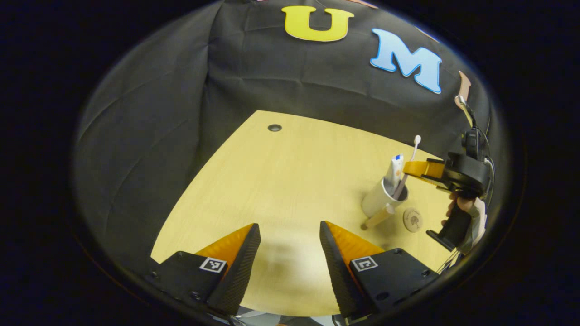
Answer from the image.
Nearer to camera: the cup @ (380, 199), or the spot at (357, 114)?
The closer one is the cup @ (380, 199).
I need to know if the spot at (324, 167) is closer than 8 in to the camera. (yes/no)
no
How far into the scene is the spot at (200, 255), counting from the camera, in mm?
I'd estimate 72 mm.
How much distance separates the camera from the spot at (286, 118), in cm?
Looks like 66.2 cm.
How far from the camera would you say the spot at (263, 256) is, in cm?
Estimated at 25.3 cm.
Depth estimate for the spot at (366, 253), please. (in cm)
It's 7.7 cm away.
